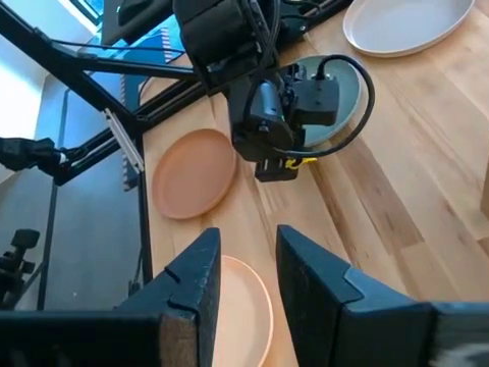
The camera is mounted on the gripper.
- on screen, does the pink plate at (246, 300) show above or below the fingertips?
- In the 2D image, the pink plate at (246, 300) is below the fingertips.
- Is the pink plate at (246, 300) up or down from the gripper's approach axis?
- Move the gripper down.
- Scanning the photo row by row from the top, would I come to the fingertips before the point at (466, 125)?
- No.
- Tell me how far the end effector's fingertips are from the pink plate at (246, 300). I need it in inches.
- Distance is 15.4in.
